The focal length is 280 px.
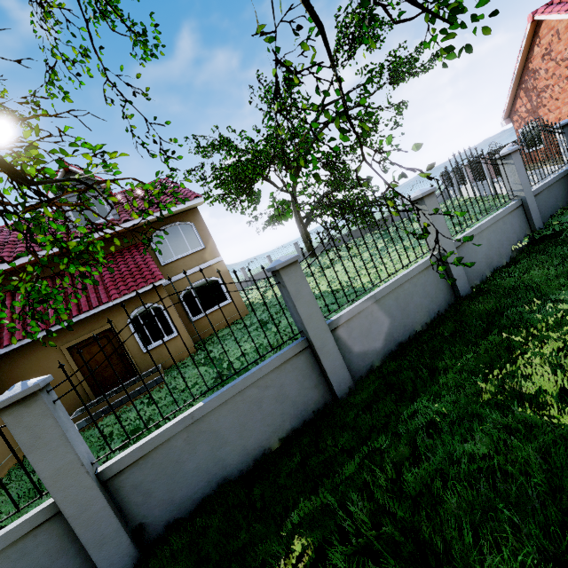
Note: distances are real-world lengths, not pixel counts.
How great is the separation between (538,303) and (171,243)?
13.3 metres

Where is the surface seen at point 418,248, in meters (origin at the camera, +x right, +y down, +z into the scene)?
(5.77, -1.54, 12.19)

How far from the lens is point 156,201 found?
13844 millimetres

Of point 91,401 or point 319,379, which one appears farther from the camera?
point 91,401

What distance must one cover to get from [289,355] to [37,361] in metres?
9.95

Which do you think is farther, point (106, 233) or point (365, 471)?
point (106, 233)

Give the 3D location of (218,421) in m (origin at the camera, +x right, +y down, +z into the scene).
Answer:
(-0.94, 1.98, 4.09)

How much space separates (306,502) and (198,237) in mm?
12795

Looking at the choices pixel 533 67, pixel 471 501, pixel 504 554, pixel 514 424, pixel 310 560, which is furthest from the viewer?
pixel 533 67

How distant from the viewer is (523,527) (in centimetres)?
208

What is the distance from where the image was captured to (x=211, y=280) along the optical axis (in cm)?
1427

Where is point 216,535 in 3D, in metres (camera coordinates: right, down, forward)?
(-0.77, 2.91, 3.28)

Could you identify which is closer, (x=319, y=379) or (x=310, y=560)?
(x=310, y=560)

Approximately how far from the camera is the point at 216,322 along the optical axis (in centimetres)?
1419

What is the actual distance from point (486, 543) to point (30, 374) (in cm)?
1251

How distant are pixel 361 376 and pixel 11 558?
5018 mm

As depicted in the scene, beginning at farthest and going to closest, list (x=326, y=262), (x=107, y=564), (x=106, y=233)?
(x=326, y=262) > (x=106, y=233) > (x=107, y=564)

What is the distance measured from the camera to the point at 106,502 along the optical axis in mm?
3387

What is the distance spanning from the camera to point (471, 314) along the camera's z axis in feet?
17.7

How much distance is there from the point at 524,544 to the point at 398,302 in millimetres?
3898

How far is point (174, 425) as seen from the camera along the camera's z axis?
3.84 meters

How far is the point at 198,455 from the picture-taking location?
3953 mm

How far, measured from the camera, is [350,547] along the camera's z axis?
2451mm
